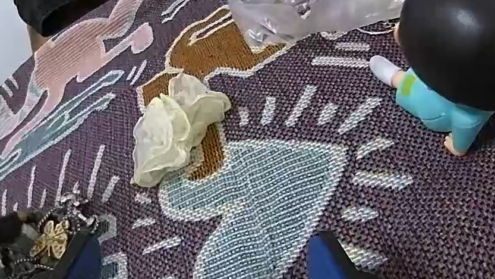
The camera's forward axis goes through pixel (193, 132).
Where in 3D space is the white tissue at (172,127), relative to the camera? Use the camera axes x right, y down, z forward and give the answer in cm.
[-1.6, -0.9, 21.6]
